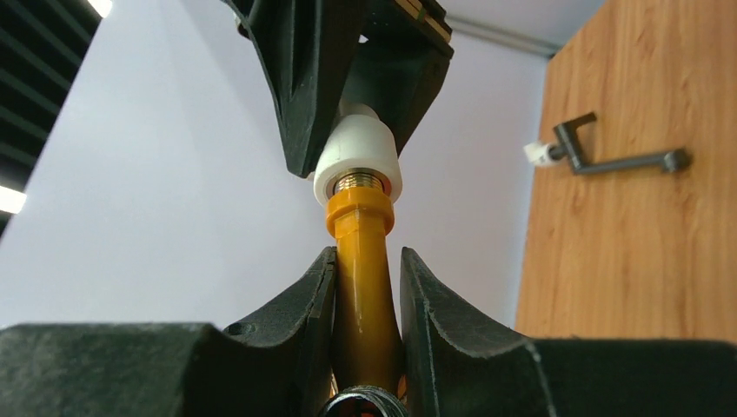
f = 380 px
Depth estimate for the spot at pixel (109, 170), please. Approximately 67.7 centimeters
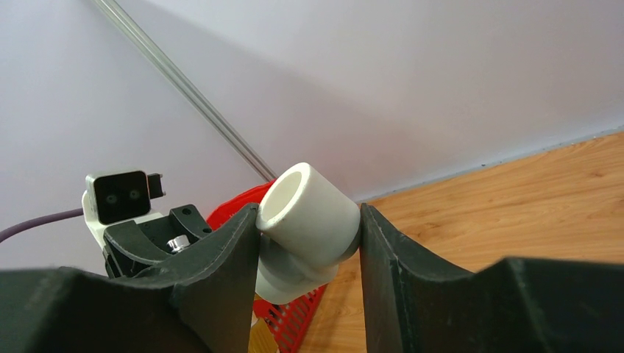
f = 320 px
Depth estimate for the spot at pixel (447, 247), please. Approximately 54.9 centimeters
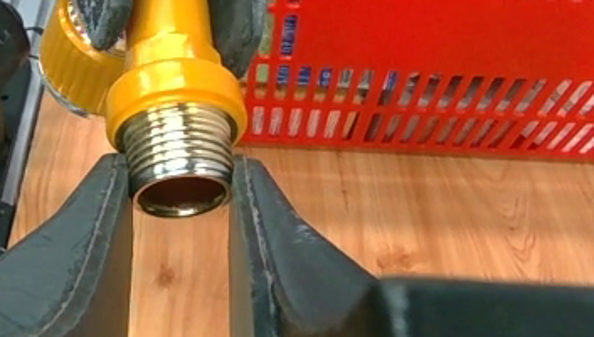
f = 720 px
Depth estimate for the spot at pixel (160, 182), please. Approximately 12.9 centimeters
